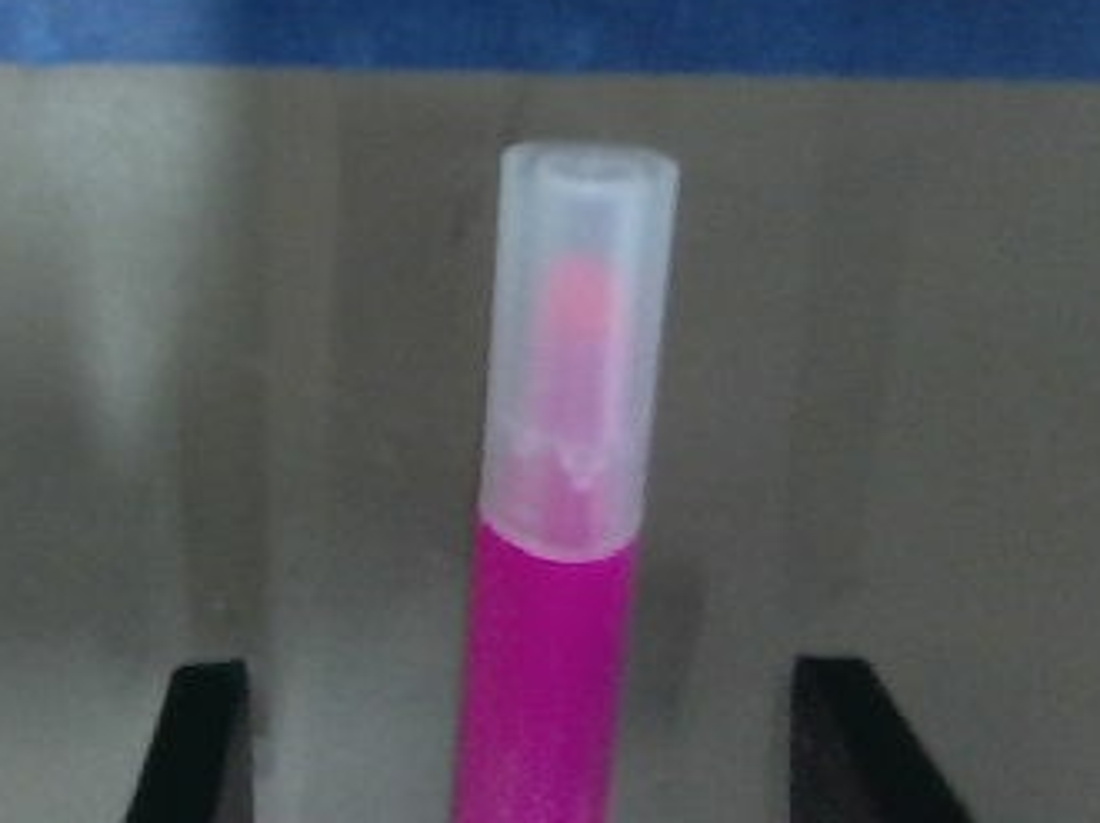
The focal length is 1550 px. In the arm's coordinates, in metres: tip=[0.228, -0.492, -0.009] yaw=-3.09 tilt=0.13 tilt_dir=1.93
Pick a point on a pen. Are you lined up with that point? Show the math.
Pen: pixel (585, 208)
Where the gripper would land: (518, 743)
Gap right in the image ≈ 0.005 m
Gap up in the image ≈ 0.059 m
Image right, in the arm's axes = (cos(yaw), sin(yaw)) = (cos(-3.09), sin(-3.09)) = (-0.999, -0.052)
Image up, in the arm's axes = (-sin(yaw), cos(yaw)) = (0.052, -0.999)
Move = gap right × image right + gap up × image up = 0.005 × (-0.999, -0.052) + 0.059 × (0.052, -0.999) = (-0.002, -0.059) m
Goal = tip + move = (0.228, -0.492) + (-0.002, -0.059) = (0.226, -0.551) m
Length of the move = √((-0.002)² + (-0.059)²) = 0.059 m
Lined up (within 0.02 m)? 0.059 ≥ 0.02, so no
